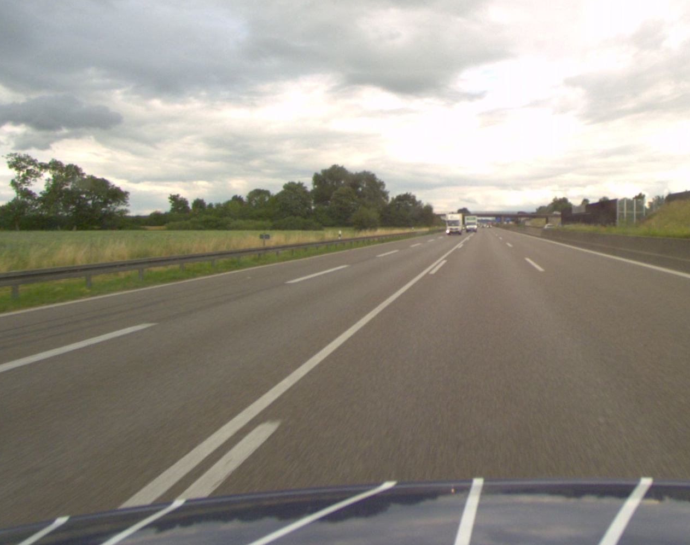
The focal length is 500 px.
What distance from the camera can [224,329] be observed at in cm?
930

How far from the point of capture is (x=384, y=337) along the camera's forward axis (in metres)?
7.67

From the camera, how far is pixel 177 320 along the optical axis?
10.5 metres

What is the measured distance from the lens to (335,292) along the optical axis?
1331cm

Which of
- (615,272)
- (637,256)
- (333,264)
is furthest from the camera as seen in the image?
(333,264)

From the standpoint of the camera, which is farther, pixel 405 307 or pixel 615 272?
pixel 615 272

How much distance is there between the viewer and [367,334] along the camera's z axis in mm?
7919

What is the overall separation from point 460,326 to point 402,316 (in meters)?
1.49

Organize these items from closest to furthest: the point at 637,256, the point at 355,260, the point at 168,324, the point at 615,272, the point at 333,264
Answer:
the point at 168,324
the point at 615,272
the point at 637,256
the point at 333,264
the point at 355,260

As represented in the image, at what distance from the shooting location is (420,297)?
11.4 meters

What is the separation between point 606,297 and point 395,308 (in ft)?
14.5

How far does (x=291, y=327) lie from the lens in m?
9.05

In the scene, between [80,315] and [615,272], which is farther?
[615,272]

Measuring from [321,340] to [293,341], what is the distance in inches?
16.0

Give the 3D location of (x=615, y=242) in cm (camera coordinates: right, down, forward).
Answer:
(1269, -129, 2110)

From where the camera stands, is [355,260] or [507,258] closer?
[507,258]

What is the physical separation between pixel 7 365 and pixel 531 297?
8.55 m

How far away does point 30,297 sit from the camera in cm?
1458

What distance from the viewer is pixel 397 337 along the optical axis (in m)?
7.65

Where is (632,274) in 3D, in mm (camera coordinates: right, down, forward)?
(8494, 152, 13246)

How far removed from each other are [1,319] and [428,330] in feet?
28.6

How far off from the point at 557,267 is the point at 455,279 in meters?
4.65

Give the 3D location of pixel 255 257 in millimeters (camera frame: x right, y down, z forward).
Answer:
(-4105, -804, 27258)
